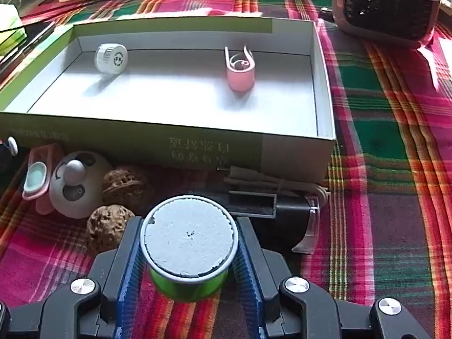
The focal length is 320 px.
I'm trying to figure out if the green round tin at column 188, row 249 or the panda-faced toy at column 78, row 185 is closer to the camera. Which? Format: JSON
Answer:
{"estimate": "green round tin"}
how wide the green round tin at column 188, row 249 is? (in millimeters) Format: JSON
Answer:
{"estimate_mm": 33}
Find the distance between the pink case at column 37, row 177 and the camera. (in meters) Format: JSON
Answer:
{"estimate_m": 0.171}
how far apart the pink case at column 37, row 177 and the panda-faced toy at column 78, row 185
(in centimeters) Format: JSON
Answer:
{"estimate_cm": 2.8}
